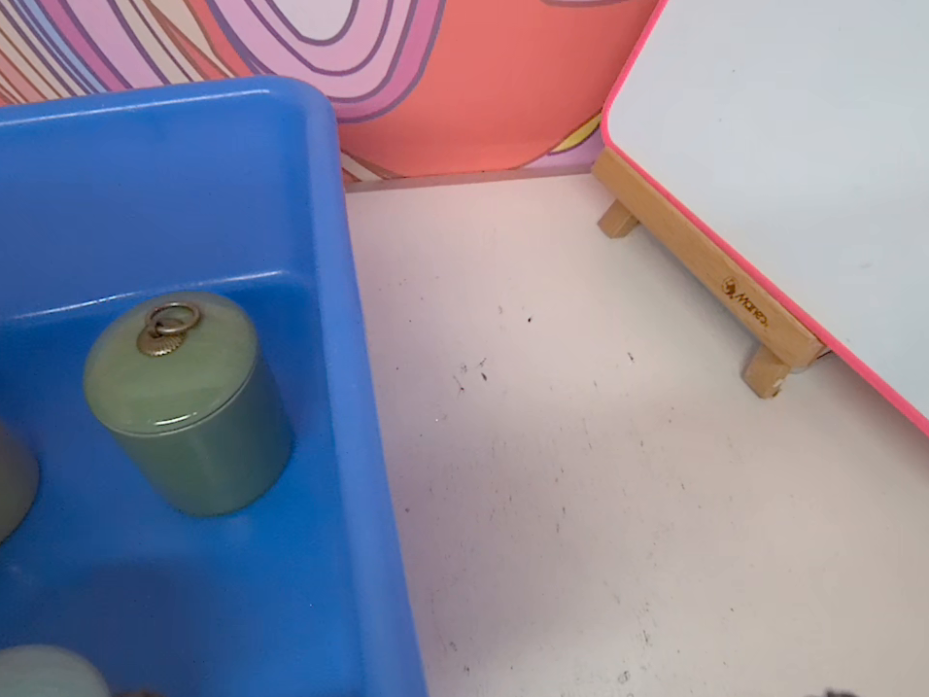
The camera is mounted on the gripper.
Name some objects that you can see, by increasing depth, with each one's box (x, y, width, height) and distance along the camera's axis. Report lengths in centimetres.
1. green cylindrical canister: [84, 292, 208, 224]; 30.1 cm
2. wooden stand: [593, 149, 235, 250]; 37.7 cm

